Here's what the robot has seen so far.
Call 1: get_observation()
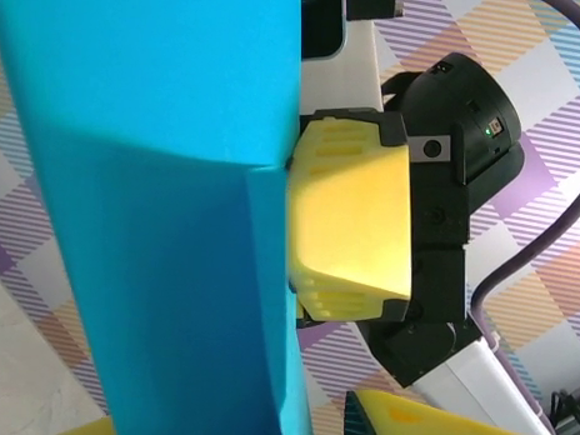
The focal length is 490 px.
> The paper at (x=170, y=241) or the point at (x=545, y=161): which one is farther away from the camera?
The point at (x=545, y=161).
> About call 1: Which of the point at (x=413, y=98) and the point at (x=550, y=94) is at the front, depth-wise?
The point at (x=413, y=98).
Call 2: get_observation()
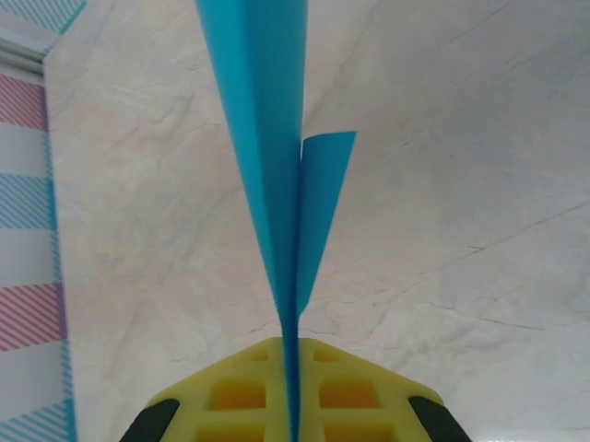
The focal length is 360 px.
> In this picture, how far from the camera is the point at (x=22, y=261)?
54cm.
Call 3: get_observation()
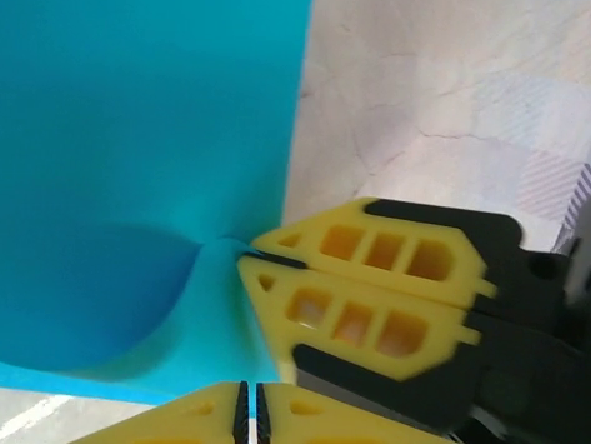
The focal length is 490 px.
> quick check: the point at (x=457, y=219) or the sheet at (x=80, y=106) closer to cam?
The sheet at (x=80, y=106).
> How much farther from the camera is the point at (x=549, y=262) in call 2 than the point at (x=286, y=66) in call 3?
6cm.
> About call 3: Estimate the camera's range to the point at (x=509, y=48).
25cm.
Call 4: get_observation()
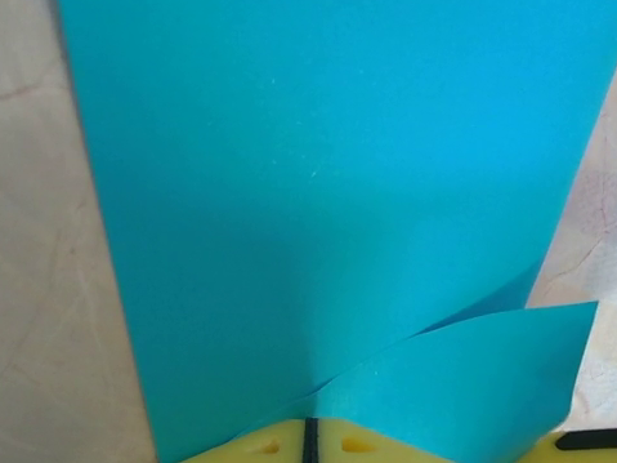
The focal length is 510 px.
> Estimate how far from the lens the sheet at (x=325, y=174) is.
7cm.
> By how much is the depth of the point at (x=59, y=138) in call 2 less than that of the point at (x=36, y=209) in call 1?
16cm.
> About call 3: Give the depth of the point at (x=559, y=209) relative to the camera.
54cm.
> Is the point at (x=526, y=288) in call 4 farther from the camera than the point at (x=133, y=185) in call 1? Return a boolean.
True
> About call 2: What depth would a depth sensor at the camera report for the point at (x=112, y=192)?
45cm.
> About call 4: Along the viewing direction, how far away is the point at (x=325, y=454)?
7cm.
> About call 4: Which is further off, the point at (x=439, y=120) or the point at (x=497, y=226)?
The point at (x=497, y=226).
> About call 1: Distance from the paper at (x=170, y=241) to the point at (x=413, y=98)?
20cm.
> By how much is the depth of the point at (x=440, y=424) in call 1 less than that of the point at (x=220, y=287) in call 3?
6cm.
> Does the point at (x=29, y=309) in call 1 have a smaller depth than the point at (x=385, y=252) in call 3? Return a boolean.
False
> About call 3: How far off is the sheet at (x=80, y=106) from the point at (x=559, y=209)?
55cm.
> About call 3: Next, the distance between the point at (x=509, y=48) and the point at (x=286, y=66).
17cm.
